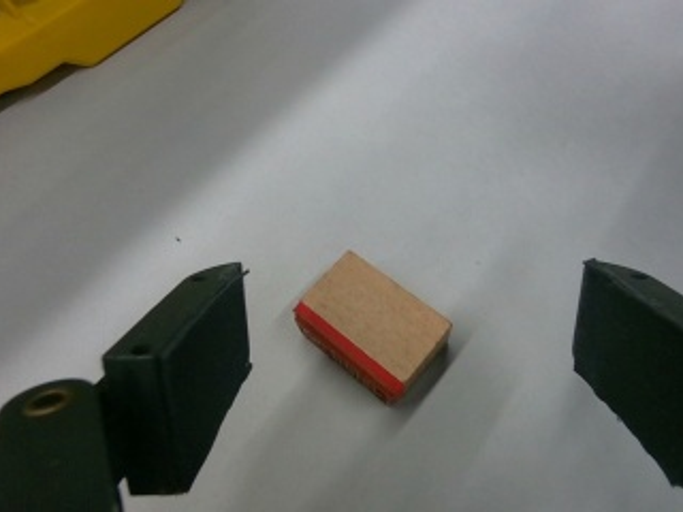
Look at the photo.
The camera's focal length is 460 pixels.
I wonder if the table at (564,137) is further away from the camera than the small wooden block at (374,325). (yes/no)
Yes.

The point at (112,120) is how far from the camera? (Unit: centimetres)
Roughly 18.6 cm from the viewpoint.

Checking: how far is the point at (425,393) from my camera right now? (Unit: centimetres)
12.4 cm or so.

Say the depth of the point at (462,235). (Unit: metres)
Roughly 0.147 m from the viewpoint.

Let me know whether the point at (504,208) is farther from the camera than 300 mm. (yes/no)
No.

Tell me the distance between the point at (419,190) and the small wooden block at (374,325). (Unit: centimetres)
It's about 5.8 cm.

